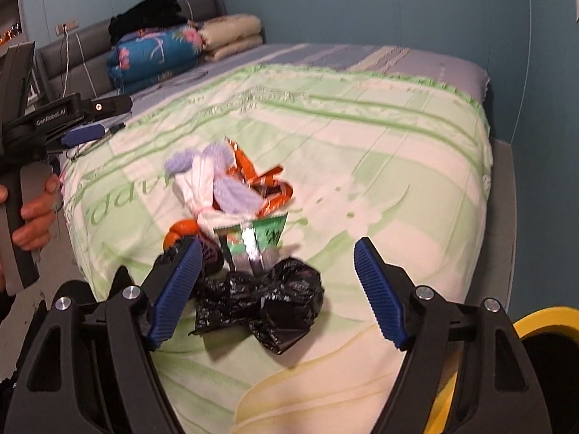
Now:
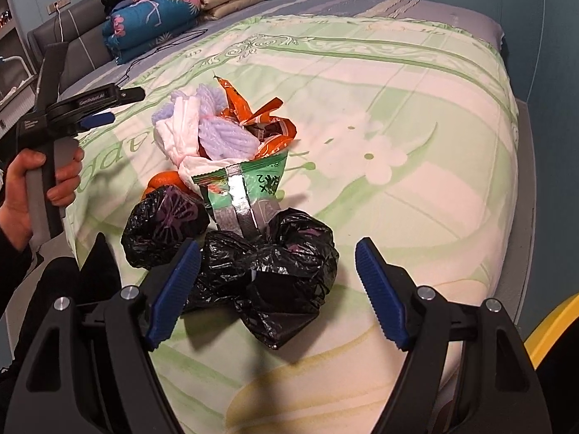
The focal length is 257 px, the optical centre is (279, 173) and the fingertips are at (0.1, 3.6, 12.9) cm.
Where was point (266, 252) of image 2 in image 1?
[274, 286]
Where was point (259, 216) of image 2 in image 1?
[266, 261]
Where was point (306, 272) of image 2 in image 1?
[302, 300]
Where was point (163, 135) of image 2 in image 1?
[183, 188]
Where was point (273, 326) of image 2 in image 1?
[278, 338]
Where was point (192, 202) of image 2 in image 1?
[213, 248]
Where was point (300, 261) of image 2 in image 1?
[298, 293]
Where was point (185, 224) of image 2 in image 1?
[208, 264]
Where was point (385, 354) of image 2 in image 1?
[360, 361]
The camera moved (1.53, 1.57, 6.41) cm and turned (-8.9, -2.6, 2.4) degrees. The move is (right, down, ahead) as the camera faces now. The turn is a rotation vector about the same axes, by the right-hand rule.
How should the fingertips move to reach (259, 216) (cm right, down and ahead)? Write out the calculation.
Same point in image 1: (266, 261)
Lens distortion: small
With the camera's turn undone = (266, 261) rotated by (8.9, 2.6, -2.4) degrees = (281, 218)
Disparity in x = 281 - 259 = 22 px
Pixels from centre = 281 - 279 = 2 px
Depth = (focal length × move right - pixels from centre × move ahead) / disparity = (257 × 1.53 - 2 × 6.41) / 22 = (393.21 - 12.82) / 22 = 380.39 / 22 = 17.3 cm
Right of the camera = (x - centre x) × depth / focal length = (259 - 279) × 17.3 / 257 = -1.3 cm
Down from the camera = (y - centre y) × depth / focal length = (216 - 173) × 17.3 / 257 = 2.9 cm
Offset = (right, down, depth) - fingertips = (-1.3, 2.9, 17.3) - (0.1, 3.6, 12.9) = (-1.4, -0.7, 4.4) cm
Between the fingers? no
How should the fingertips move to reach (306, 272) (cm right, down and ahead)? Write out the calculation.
Same point in image 1: (302, 300)
Lens distortion: too large to triangulate
Depth ≈ 12.4 cm
Right of the camera ≈ 1.4 cm
Down from the camera ≈ 5.0 cm
Offset = (right, down, depth) - fingertips = (1.4, 5.0, 12.4) - (0.1, 3.6, 12.9) = (1.3, 1.4, -0.5) cm
Between the fingers? maybe
